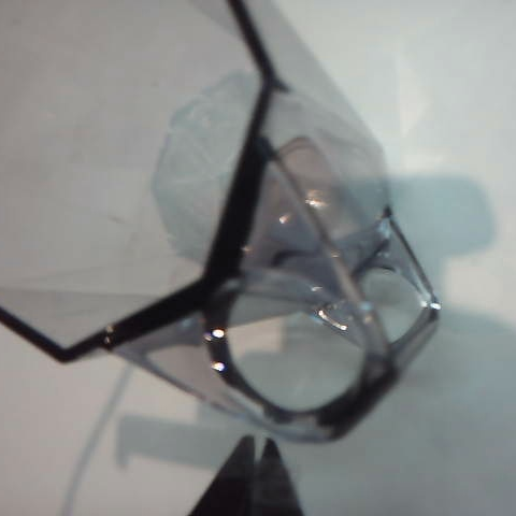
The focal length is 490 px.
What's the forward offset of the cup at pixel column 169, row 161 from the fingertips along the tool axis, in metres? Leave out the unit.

0.141

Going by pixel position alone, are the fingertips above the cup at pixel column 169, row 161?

no

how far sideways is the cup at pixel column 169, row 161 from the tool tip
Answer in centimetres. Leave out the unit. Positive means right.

-5.1

